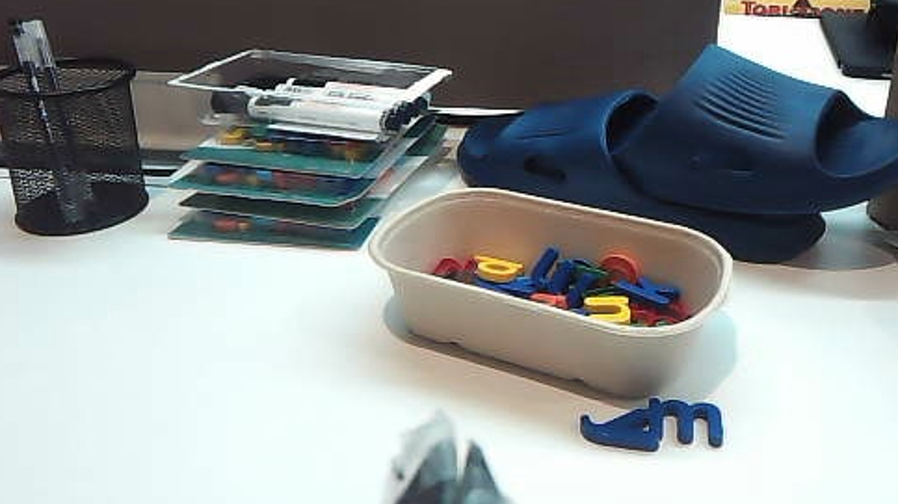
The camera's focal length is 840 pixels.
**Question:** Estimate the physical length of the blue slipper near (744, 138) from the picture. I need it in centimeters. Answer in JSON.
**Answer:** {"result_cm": 14.7}

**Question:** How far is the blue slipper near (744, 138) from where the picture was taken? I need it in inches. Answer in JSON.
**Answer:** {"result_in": 20.4}

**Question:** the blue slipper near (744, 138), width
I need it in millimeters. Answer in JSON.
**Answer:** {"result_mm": 96}

